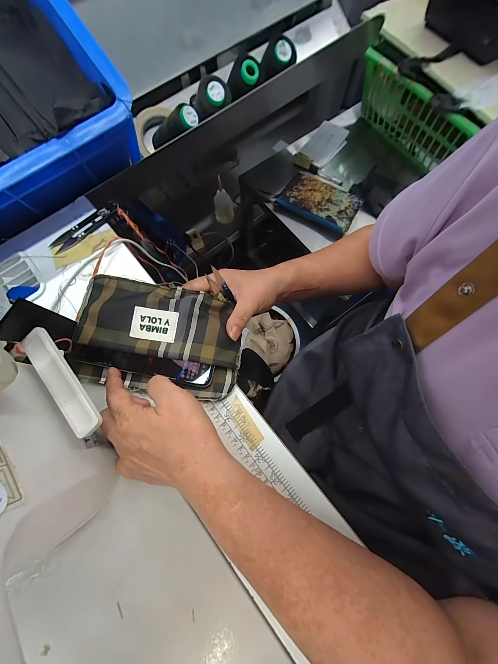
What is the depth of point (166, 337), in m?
0.264
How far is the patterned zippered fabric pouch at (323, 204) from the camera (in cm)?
63.4
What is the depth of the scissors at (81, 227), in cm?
33.0
